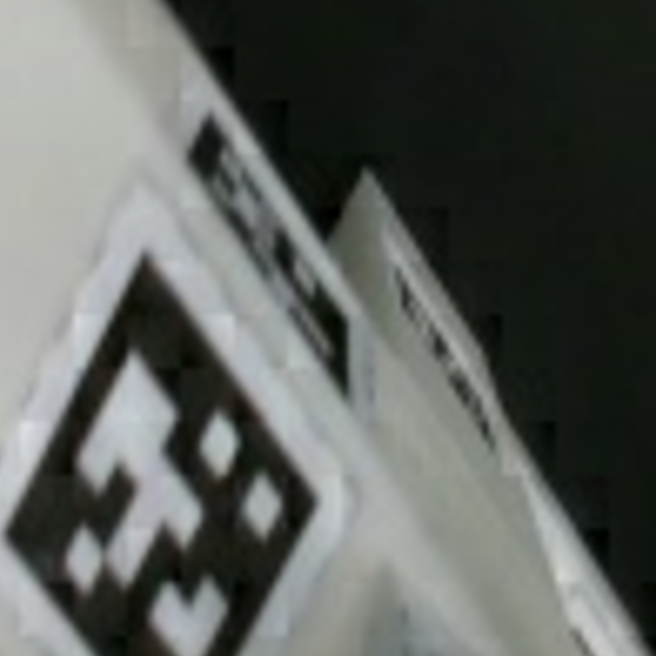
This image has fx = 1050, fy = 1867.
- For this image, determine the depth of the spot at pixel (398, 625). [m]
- 0.089 m
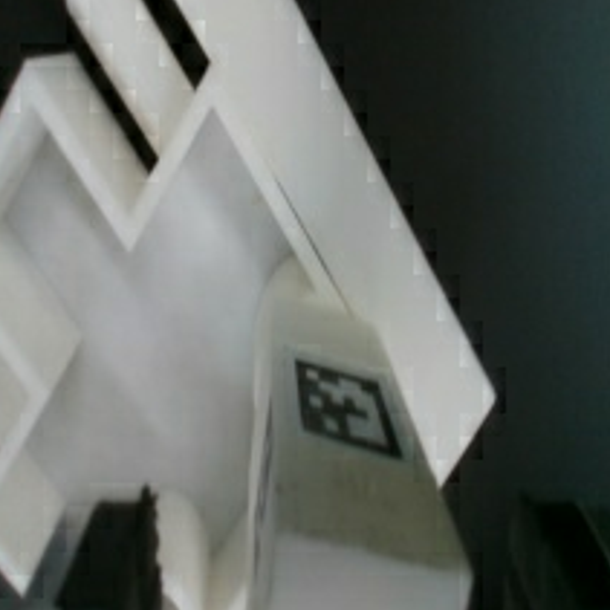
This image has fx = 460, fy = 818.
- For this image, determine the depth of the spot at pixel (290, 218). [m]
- 0.121 m
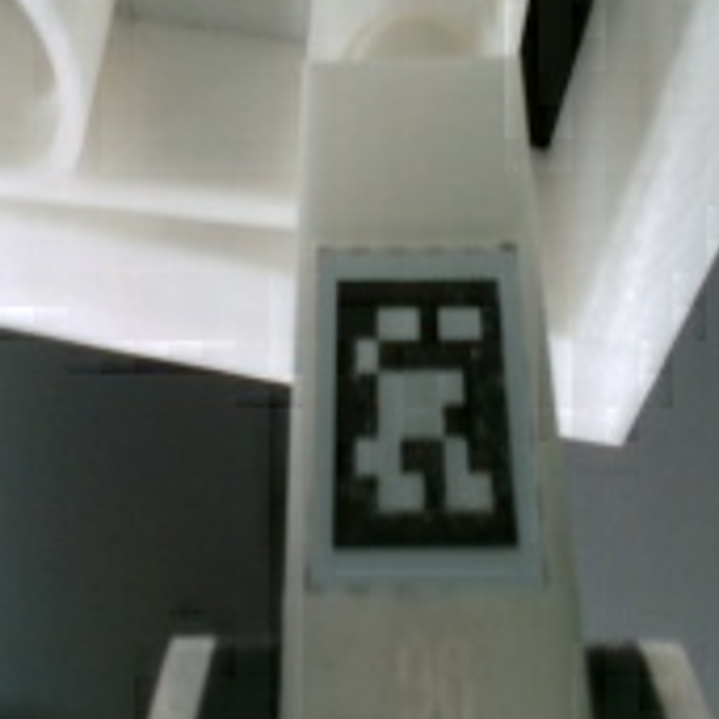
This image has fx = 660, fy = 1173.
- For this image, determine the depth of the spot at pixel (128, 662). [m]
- 0.292 m
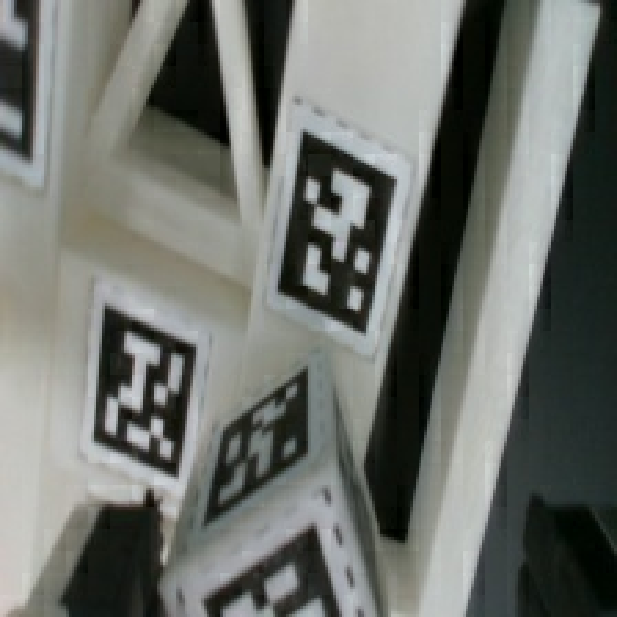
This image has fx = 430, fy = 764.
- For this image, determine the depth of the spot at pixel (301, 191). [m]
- 0.082 m
